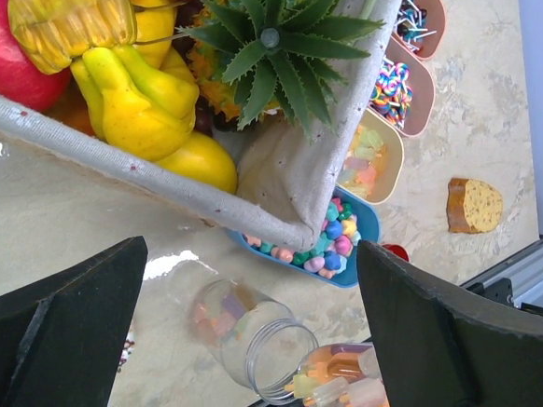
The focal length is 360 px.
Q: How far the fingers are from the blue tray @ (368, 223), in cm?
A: approx. 32.4 cm
